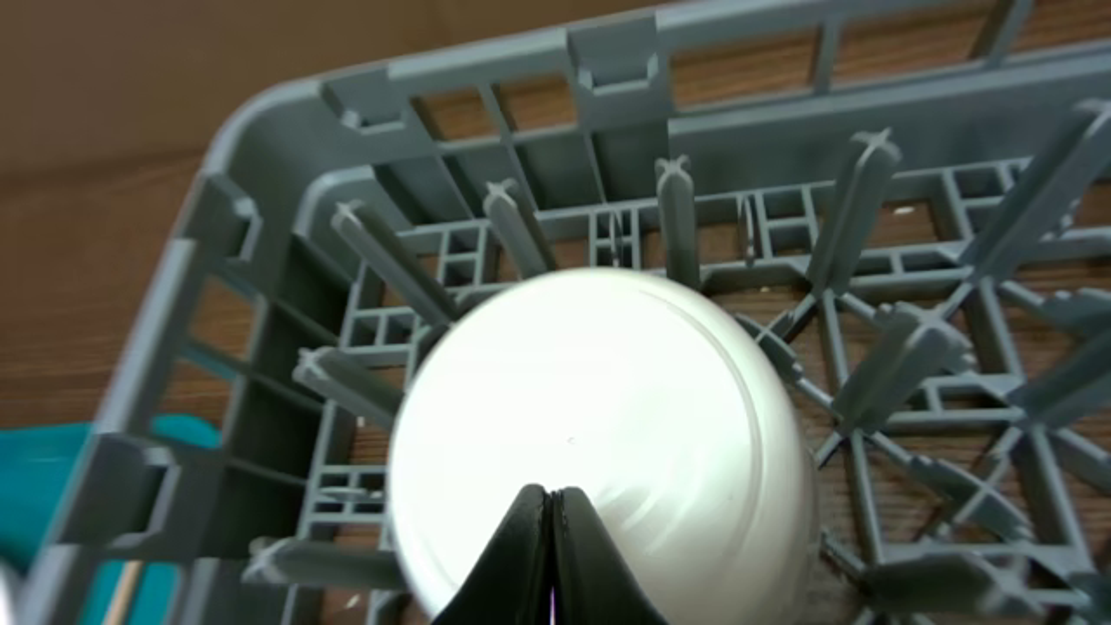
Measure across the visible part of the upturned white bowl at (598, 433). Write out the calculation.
True span ≈ 9.4 cm
Opposite edges: (393, 435), (808, 453)
Span in the image = sqrt((808 - 393)^2 + (453 - 435)^2) = 415 px
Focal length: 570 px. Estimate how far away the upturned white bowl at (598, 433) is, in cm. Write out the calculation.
Depth = focal length * true span / span in the image = 570 * 9.4 / 415 = 12.9 cm
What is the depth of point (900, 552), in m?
0.17
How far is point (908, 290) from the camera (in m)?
0.20
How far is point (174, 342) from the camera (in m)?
0.18
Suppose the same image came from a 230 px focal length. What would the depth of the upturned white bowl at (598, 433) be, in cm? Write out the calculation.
Depth = focal length * true span / span in the image = 230 * 9.4 / 415 = 5.2 cm
